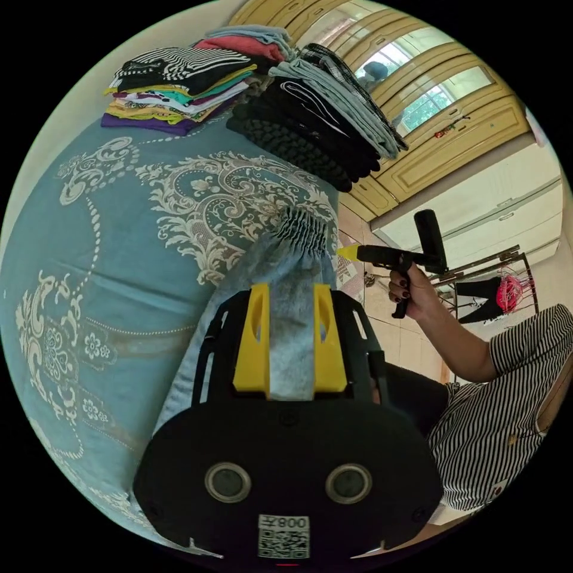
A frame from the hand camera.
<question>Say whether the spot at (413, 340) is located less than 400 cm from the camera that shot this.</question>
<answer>yes</answer>
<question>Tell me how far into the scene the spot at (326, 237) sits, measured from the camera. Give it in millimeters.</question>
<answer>I'd estimate 346 mm.</answer>
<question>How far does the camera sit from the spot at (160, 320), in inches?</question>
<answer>About 7.9 in from the camera.</answer>
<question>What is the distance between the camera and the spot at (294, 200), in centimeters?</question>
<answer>Around 36.6 cm.</answer>
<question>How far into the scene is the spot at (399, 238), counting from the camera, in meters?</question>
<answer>It's 1.589 m away.</answer>
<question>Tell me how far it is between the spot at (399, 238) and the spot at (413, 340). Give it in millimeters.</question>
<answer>My estimate is 1212 mm.</answer>
